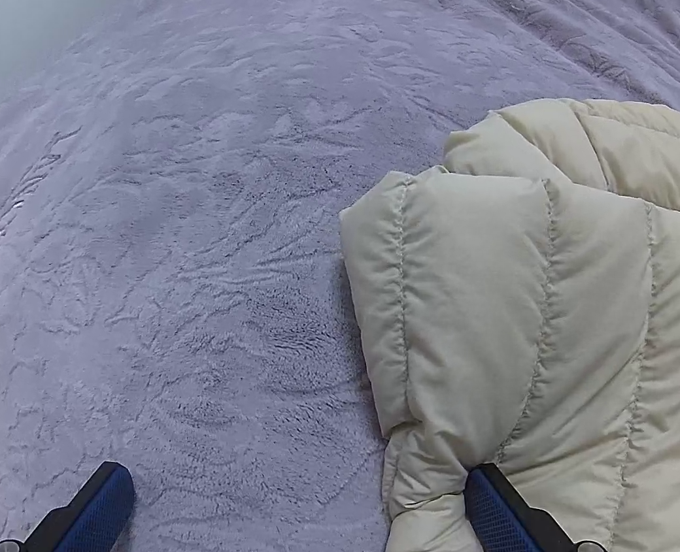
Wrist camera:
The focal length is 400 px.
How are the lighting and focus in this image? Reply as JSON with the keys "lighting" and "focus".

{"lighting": "soft and even", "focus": "mostly clear"}

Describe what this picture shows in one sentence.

A gripper with two dark blue-padded fingers is at a cream quilted, puffy fabric item lying on a soft lavender plush cover.

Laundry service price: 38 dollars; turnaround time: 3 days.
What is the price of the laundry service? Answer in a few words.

38 dollars

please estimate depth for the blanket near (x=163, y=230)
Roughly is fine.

Relative to the camera, the blanket near (x=163, y=230) sits at a depth of 15cm.

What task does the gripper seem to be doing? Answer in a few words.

Handling or folding a puffy quilted item

